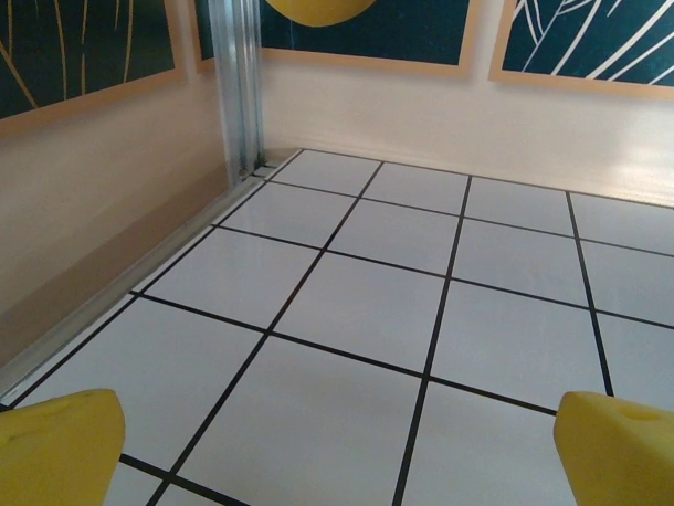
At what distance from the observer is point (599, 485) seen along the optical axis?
80 millimetres

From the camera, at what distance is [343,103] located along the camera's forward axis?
1.615 ft

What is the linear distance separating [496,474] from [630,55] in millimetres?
383

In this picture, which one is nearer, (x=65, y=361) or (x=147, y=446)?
(x=147, y=446)

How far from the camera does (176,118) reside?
0.427 m

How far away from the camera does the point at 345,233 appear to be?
37.8 centimetres

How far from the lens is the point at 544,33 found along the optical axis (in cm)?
40.0

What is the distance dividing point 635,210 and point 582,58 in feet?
0.511

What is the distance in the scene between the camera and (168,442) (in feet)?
0.694

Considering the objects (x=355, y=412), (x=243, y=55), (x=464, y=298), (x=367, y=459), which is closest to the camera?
(x=367, y=459)

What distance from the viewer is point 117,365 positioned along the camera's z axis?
250 millimetres

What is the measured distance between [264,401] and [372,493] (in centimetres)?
7.3

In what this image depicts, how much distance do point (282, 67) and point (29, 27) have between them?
26.5 centimetres

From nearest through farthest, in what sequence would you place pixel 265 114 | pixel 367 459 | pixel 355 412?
pixel 367 459, pixel 355 412, pixel 265 114

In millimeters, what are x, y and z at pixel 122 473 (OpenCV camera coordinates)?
(-99, 101, 198)

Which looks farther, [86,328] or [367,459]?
[86,328]

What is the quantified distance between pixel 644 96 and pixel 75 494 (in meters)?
0.496

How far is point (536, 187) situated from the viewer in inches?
18.31

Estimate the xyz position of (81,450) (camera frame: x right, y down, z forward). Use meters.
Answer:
(-0.047, 0.036, 0.080)

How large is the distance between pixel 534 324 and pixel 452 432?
10.9 cm

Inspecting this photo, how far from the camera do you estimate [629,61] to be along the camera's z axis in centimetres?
39.0

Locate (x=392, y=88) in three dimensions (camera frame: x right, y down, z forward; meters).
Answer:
(0.060, -0.176, 0.467)

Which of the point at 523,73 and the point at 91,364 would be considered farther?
the point at 523,73
